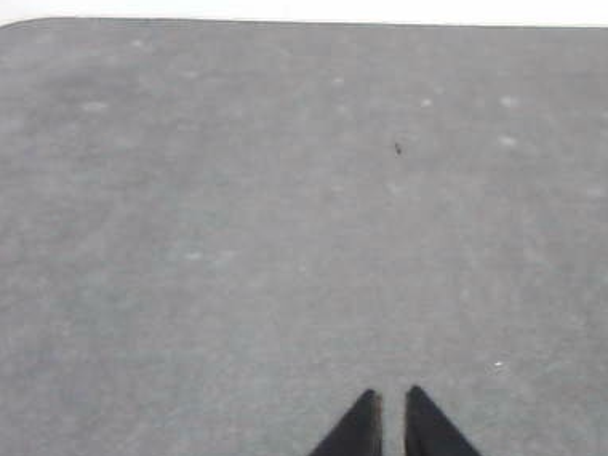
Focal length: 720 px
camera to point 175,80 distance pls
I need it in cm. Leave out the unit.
59.0
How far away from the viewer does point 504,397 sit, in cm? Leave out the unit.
28.6
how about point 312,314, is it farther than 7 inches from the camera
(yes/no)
yes
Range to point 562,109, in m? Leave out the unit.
0.533
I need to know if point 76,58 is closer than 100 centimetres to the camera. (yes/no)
yes
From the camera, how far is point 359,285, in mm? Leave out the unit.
353
